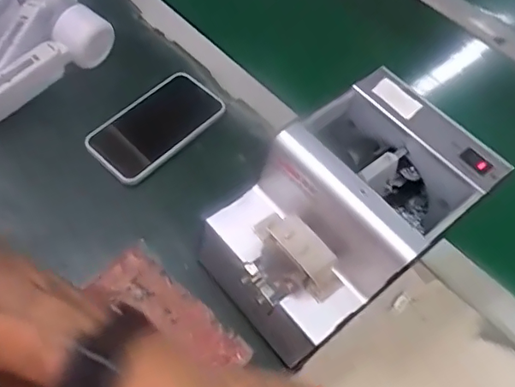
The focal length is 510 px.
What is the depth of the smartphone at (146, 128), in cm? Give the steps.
Edge pixels: (105, 167), (205, 87)
Actual size parallel to the image plane: about 13.5 cm
Size in pixels = sqrt((205 - 105)^2 + (167 - 87)^2) = 128 px
Distance from the camera = focal length * actual size / size in pixels = 510 * 13.5 / 128 = 53.8 cm
